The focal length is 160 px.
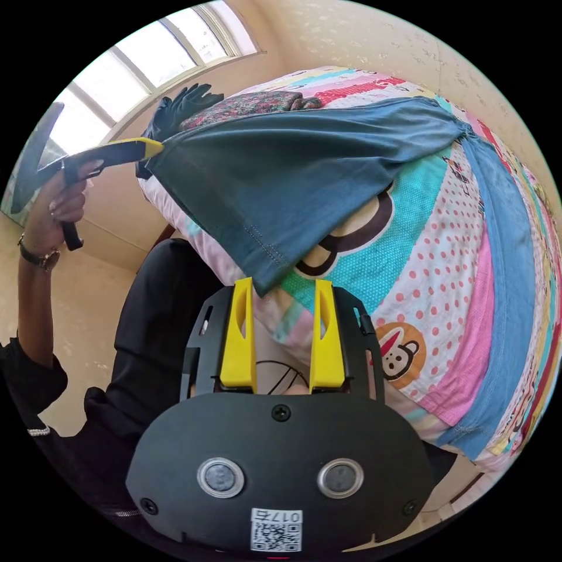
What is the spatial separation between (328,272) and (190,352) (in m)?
0.138

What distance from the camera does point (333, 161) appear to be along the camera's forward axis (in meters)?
0.171

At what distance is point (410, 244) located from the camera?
0.484 feet

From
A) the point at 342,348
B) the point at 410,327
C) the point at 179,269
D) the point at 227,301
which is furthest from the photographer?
the point at 179,269

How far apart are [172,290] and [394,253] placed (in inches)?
12.64

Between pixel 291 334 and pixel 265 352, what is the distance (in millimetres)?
626

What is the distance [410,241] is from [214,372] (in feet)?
0.704

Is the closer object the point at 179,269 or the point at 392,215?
the point at 392,215

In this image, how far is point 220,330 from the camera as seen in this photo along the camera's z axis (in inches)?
3.09

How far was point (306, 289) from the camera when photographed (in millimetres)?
169

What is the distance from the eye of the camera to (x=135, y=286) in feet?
0.774

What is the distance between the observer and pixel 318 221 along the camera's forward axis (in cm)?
16.5

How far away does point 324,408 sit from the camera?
4.5 centimetres

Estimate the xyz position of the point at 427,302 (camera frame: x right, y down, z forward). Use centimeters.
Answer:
(14.5, 1.6, 12.4)

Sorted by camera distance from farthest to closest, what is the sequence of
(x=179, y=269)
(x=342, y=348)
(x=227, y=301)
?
(x=179, y=269), (x=227, y=301), (x=342, y=348)

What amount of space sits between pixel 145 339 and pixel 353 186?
366mm

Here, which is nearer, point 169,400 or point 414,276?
point 414,276

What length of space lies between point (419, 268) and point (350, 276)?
80mm

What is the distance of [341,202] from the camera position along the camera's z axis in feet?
0.544

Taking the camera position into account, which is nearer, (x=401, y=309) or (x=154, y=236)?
(x=401, y=309)

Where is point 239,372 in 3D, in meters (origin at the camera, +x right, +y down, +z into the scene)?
(-0.017, 0.036, 0.062)

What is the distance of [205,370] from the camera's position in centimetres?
6.2

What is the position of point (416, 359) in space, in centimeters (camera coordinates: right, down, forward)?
(13.0, 7.0, 11.6)
